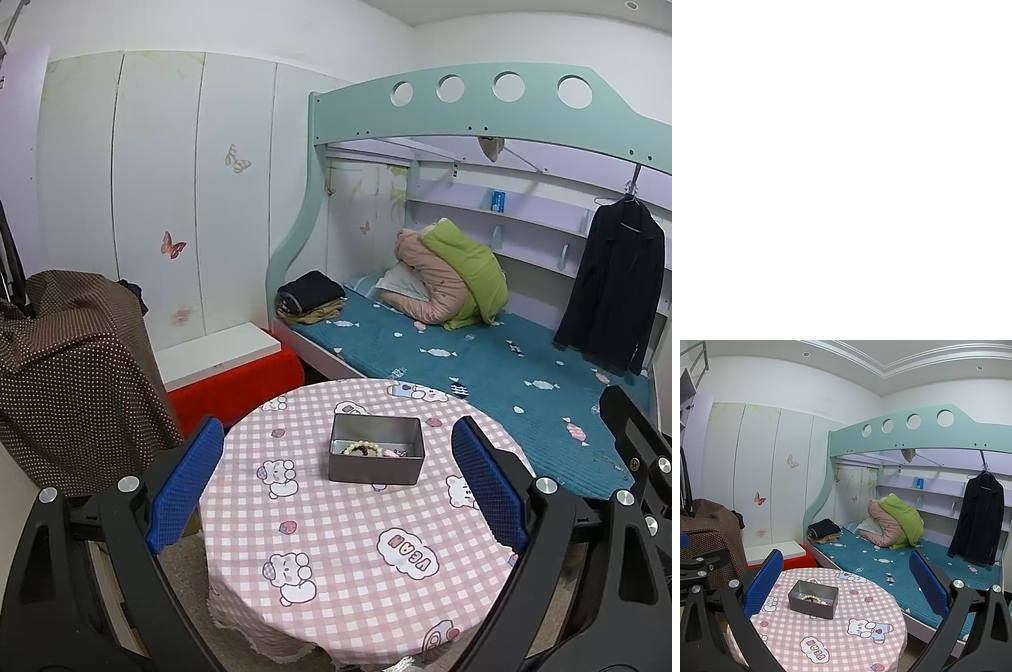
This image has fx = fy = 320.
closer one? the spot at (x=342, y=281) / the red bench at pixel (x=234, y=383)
red bench at pixel (x=234, y=383)

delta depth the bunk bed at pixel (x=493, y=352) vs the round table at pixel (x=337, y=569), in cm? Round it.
106

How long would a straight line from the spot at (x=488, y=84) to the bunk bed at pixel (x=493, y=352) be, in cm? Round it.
116

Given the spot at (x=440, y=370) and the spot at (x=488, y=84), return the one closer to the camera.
spot at (x=488, y=84)

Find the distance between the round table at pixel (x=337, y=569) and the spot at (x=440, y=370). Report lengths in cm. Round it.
102

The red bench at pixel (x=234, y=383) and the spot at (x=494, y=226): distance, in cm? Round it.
172

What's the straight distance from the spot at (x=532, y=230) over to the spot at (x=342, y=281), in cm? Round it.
124

